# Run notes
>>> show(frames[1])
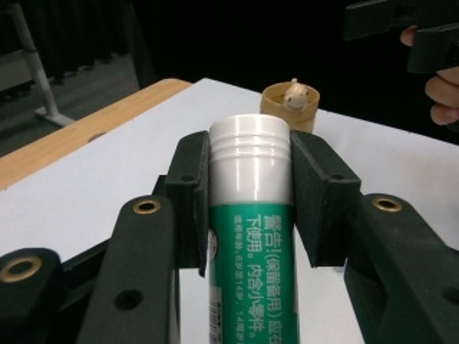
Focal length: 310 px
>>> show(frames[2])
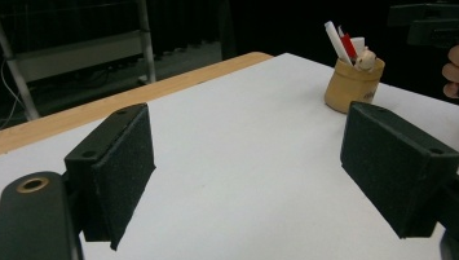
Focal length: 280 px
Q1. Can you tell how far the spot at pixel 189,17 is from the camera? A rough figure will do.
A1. Approx. 256 centimetres

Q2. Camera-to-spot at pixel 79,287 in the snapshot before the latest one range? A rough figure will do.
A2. Approx. 7 centimetres

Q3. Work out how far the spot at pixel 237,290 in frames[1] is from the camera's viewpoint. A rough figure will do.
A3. Approx. 9 centimetres

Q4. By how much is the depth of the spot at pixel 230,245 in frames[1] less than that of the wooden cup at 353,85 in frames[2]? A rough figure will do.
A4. 34 centimetres

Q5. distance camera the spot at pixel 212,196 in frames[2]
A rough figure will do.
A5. Approx. 30 centimetres

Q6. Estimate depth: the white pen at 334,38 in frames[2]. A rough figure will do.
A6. Approx. 44 centimetres

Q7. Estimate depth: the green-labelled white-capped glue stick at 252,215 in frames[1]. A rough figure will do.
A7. Approx. 9 centimetres

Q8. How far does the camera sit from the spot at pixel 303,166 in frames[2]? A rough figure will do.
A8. Approx. 35 centimetres

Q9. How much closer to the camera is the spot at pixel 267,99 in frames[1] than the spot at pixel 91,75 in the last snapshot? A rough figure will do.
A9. 180 centimetres

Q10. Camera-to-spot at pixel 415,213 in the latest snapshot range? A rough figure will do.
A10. Approx. 8 centimetres

